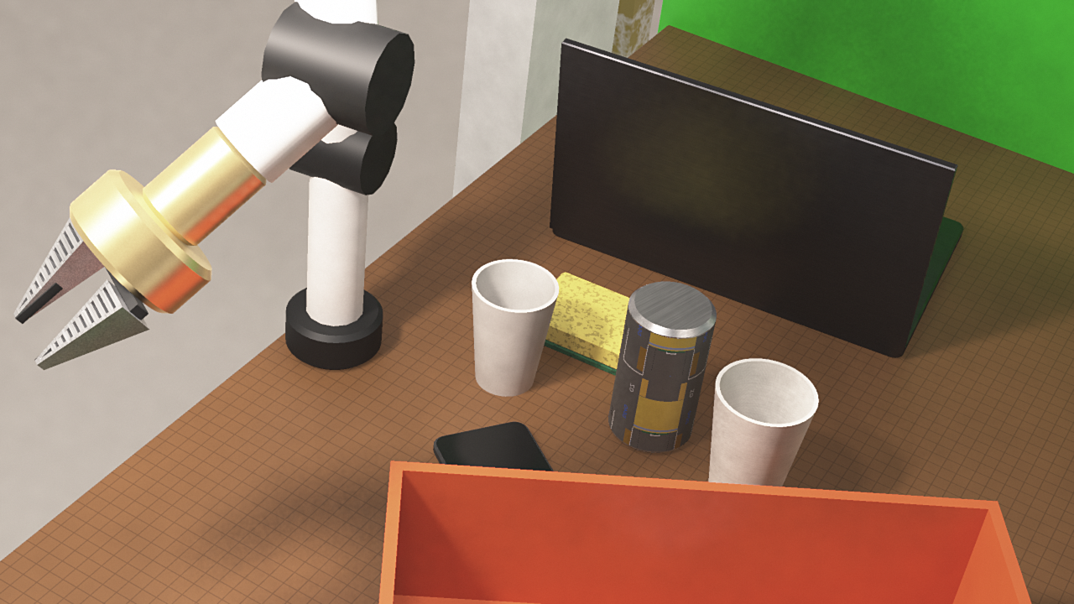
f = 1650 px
the cup at (753, 440) distance from viewpoint - 1.17 metres.
the can at (661, 366)–the surface at (346, 228) distance - 0.26 metres.
the can at (661, 366) observed depth - 1.21 metres.
estimated depth of the laptop at (749, 199) - 1.35 metres.
nearer the camera, the surface at (589, 220) or the surface at (643, 357) - The surface at (643, 357).
d(the cup at (753, 440), the laptop at (749, 199)) - 0.26 metres.
the surface at (947, 226) depth estimate - 1.54 metres.
closer to viewer the surface at (837, 492) vs the surface at (663, 263) - The surface at (837, 492).
